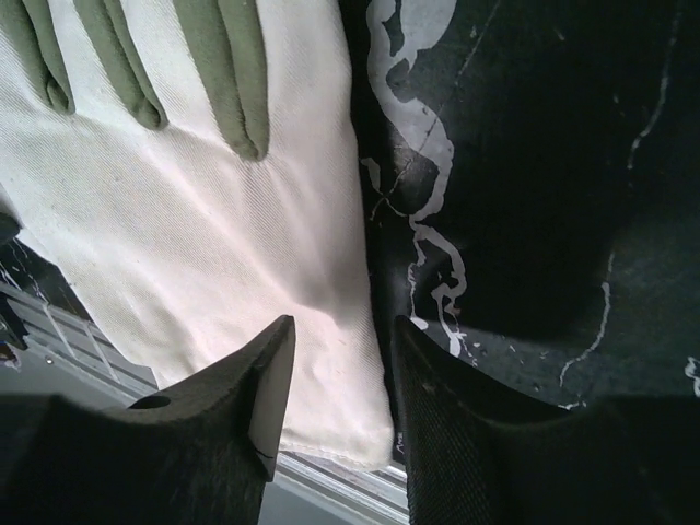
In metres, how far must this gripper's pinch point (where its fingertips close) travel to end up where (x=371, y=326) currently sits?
0.01

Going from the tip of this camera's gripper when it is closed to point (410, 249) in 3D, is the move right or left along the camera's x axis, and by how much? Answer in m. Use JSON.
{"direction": "right", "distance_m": 0.022}

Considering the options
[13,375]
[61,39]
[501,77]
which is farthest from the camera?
[13,375]

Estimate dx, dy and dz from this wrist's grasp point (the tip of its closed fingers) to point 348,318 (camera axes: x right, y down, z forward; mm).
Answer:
(2, -1, 4)

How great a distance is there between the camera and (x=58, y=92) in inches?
5.53

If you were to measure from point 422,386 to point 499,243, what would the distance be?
5.5cm

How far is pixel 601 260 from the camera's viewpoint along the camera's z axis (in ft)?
0.37

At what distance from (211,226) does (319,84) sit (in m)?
0.07

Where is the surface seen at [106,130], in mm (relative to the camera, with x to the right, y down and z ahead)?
(-82, -46, 143)

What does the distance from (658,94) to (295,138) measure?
84 mm

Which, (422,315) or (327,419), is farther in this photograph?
(327,419)

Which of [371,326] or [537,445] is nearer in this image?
[537,445]

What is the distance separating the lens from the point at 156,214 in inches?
6.16

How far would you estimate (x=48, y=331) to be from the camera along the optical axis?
363 millimetres

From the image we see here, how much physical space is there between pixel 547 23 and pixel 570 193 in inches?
1.54

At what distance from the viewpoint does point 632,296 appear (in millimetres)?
114

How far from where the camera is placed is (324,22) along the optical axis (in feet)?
0.33

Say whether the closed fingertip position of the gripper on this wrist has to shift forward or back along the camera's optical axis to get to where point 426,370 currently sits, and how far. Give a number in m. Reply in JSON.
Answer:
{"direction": "back", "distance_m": 0.057}

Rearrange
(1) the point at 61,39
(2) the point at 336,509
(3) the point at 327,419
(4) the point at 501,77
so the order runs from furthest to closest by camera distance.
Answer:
(2) the point at 336,509
(3) the point at 327,419
(1) the point at 61,39
(4) the point at 501,77

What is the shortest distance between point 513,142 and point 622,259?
0.137ft

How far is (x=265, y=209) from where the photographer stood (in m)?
0.14

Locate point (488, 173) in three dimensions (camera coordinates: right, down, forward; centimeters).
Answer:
(3.6, -2.5, 11.3)

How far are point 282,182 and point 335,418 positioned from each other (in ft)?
0.39

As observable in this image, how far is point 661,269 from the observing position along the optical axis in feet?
0.35

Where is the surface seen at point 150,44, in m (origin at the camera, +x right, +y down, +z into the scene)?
(-0.054, -0.060, 0.114)

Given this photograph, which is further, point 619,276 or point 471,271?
point 471,271

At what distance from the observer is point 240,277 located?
0.16 meters
